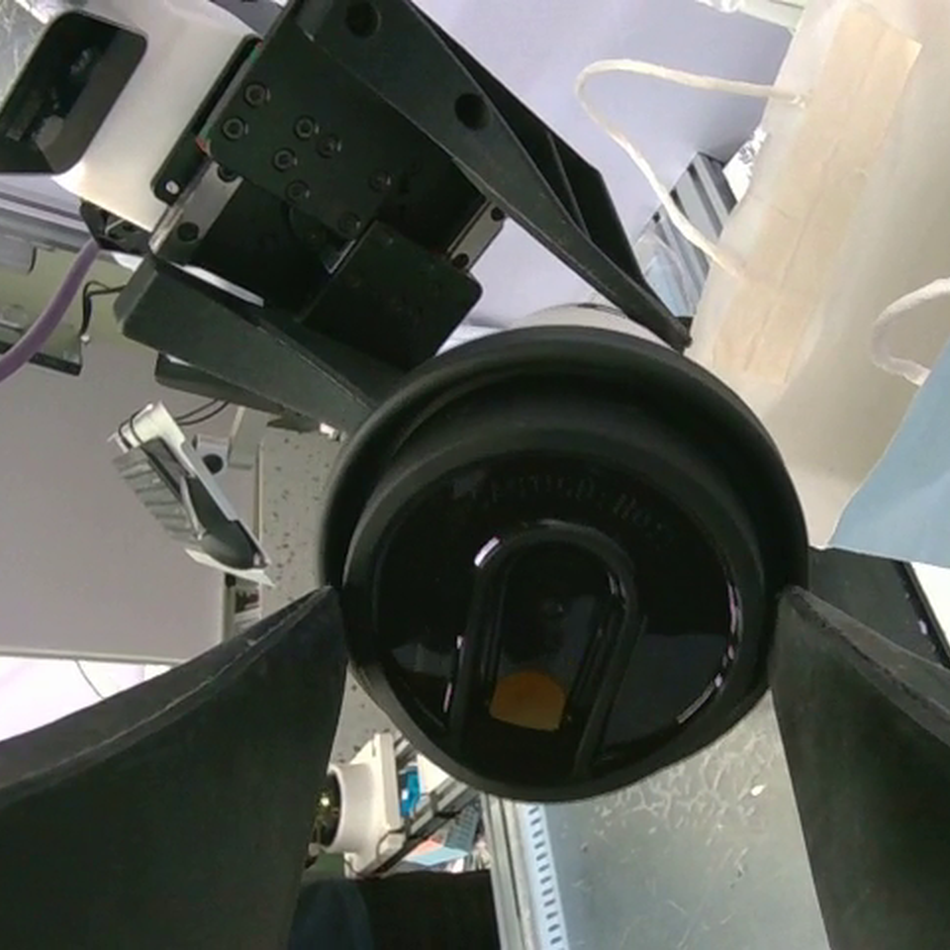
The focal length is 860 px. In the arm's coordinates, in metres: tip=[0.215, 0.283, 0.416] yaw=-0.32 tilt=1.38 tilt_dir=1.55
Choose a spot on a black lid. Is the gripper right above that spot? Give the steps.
Black lid: pixel (567, 565)
Spot straight below the gripper: (555, 589)
Offset right in the picture ≈ 0.011 m
Offset up in the picture ≈ 0.002 m
Picture right, in the arm's axes = (cos(yaw), sin(yaw)) = (cos(-0.32), sin(-0.32)) = (0.949, -0.315)
Picture up, in the arm's axes = (-sin(yaw), cos(yaw)) = (0.315, 0.949)
Move = offset right · picture right + offset up · picture up = 0.011 · (0.949, -0.315) + 0.002 · (0.315, 0.949) = (0.011, -0.002) m
Goal = tip + move = (0.215, 0.283) + (0.011, -0.002) = (0.226, 0.281) m
Distance to move = √(0.011² + (-0.002)²) = 0.011 m
Lined up (within 0.02 m)? 0.011 < 0.02, so yes
